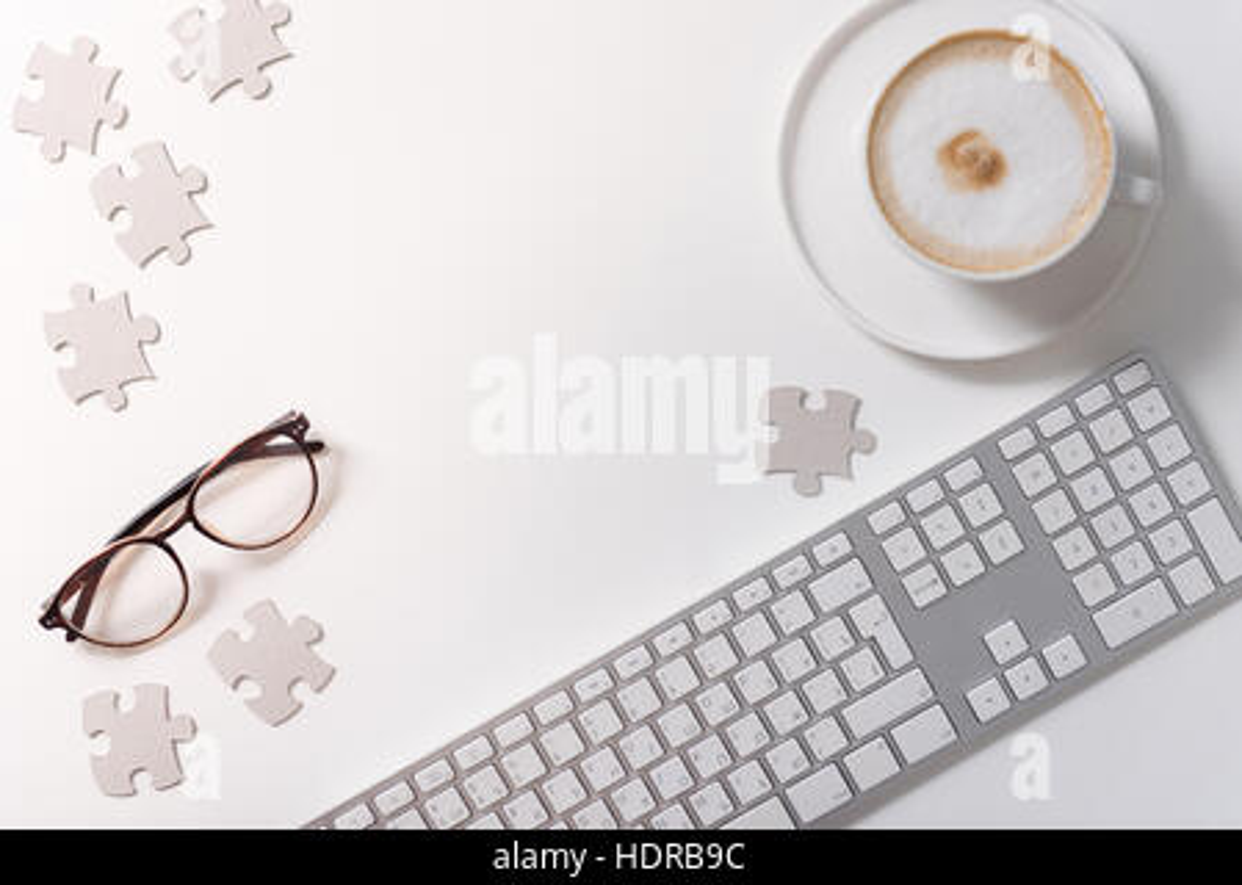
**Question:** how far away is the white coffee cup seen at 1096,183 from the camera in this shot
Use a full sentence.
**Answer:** From the lens, the white coffee cup seen at 1096,183 is about 82.7 cm away.

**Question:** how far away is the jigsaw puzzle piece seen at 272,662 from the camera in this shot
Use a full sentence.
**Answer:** From the lens, the jigsaw puzzle piece seen at 272,662 is about 88.7 cm away.

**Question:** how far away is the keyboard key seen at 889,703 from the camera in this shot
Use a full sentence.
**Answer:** From the lens, the keyboard key seen at 889,703 is about 85.8 cm away.

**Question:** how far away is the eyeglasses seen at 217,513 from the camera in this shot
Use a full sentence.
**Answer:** From the lens, the eyeglasses seen at 217,513 is about 89.6 cm away.

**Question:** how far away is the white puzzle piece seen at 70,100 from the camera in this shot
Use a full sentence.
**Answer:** From the lens, the white puzzle piece seen at 70,100 is about 89.1 cm away.

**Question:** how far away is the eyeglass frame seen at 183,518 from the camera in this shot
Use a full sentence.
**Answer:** From the lens, the eyeglass frame seen at 183,518 is about 88.3 cm away.

